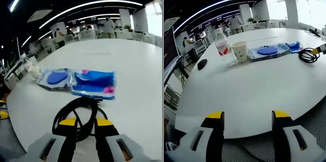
**Question:** Which lies at the greater depth: the point at [295, 114] or the point at [214, 81]?
**Answer:** point at [214, 81]

**Question:** The point at [288, 73] or the point at [248, 26]: which one is nearer the camera?
**Answer:** point at [288, 73]

**Question:** Estimate the camera's range to the point at [245, 85]. In inches, please.
**Answer:** 8.8

**Question:** distance camera the point at [200, 91]
In inches, please.
**Answer:** 10.0

**Question:** What's the depth of the point at [208, 31] in this frame? In inches, please.
**Answer:** 104.8

